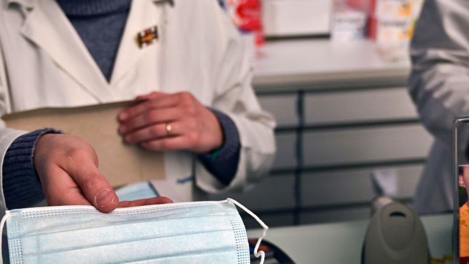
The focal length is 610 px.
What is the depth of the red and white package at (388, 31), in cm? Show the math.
Opposite edges: (367, 29), (412, 32)
Actual span ~ 20.6 cm
Span in the image = sqrt((412 - 367)**2 + (32 - 29)**2) = 45 px
Distance = focal length * actual span / span in the image = 610 * 20.6 / 45 = 279.2 cm
